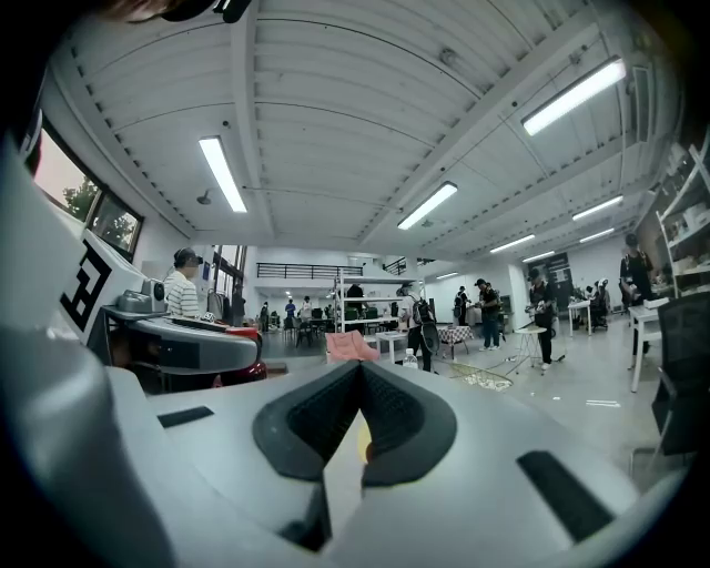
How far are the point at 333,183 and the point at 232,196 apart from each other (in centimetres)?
135.0

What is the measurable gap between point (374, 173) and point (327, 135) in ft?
2.628

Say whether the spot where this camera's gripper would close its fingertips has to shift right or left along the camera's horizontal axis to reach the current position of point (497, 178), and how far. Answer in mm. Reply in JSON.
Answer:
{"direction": "right", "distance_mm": 2088}

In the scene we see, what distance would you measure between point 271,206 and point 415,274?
367.2 cm

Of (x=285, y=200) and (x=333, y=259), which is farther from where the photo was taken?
(x=333, y=259)

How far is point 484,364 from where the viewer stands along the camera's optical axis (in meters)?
2.515

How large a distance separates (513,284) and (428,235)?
3020mm

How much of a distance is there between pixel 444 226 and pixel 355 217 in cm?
203.9

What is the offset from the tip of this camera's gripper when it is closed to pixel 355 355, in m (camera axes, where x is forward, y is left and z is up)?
(2.455, 0.040, -1.161)

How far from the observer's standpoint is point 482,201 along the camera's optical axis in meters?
2.450

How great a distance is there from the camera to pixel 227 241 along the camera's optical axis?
3245mm

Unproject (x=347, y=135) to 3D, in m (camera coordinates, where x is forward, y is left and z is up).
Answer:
(1.437, 0.113, 1.517)

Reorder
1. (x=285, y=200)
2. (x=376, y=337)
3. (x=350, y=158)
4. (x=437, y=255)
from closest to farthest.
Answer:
(x=350, y=158) → (x=285, y=200) → (x=376, y=337) → (x=437, y=255)

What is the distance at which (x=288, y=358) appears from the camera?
3213mm

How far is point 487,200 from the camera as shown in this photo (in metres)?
2.402

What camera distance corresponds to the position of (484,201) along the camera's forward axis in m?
2.439

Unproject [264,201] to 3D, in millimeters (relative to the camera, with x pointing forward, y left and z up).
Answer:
(2187, 1408, 1185)

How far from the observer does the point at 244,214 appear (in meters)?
2.673

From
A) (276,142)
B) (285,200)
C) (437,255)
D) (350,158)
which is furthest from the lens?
(437,255)

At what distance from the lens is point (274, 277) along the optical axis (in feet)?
17.726

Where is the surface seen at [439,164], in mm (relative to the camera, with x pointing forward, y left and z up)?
(1598, -938, 1334)

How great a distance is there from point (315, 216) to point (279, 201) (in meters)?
0.761

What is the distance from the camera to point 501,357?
2556mm

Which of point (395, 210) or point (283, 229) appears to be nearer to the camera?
point (395, 210)

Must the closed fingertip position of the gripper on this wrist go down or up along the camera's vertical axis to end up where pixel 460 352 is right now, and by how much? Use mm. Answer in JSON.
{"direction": "down", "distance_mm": 1715}

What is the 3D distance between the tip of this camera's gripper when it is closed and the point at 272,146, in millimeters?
2252

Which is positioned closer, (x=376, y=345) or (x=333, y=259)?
(x=376, y=345)
